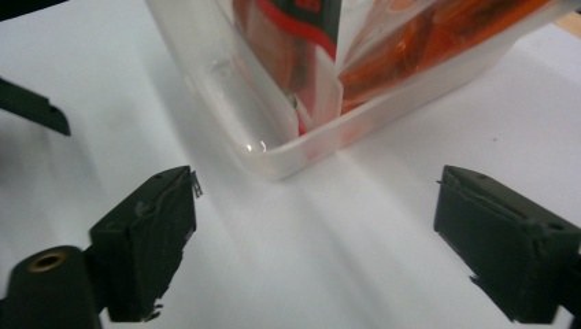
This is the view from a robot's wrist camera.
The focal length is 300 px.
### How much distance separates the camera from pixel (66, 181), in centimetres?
21.0 centimetres

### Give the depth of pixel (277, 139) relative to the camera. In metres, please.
0.215 metres

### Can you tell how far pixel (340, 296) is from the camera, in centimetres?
16.5 centimetres

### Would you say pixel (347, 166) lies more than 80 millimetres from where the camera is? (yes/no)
yes

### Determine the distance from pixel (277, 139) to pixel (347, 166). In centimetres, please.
5.3 centimetres

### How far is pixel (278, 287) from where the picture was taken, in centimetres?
16.9 centimetres

